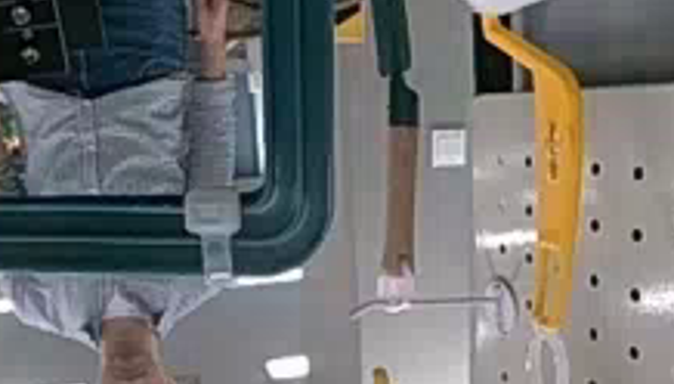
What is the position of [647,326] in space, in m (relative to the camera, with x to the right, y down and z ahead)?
(0.142, 0.063, 0.323)

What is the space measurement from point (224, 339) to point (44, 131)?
232.9cm

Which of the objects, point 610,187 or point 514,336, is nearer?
point 610,187

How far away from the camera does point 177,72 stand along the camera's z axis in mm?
1350

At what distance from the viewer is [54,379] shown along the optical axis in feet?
10.62

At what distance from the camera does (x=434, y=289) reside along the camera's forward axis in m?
2.27

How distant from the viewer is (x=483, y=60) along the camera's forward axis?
1.501 ft

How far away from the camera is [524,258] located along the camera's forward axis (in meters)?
0.42

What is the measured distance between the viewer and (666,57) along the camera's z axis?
0.34m

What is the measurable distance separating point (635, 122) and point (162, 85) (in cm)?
114.2

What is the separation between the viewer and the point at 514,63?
0.45 metres

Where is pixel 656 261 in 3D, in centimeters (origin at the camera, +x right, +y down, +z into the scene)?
(14.2, 3.2, 31.5)

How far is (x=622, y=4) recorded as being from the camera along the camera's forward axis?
368 mm

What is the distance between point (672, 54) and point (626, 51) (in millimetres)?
32

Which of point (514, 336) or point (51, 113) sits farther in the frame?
point (51, 113)

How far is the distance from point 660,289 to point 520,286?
11.3cm

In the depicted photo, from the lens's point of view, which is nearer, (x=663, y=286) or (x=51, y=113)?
(x=663, y=286)

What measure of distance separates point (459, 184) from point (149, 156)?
119.2 cm

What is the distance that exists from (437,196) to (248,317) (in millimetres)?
1686

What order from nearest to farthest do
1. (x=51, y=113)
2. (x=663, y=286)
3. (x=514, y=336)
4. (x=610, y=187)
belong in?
(x=663, y=286), (x=610, y=187), (x=514, y=336), (x=51, y=113)

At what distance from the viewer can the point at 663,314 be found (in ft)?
1.03

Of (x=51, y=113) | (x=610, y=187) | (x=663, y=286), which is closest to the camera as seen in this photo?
(x=663, y=286)

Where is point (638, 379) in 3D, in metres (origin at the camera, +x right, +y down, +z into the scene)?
(0.142, 0.090, 0.330)
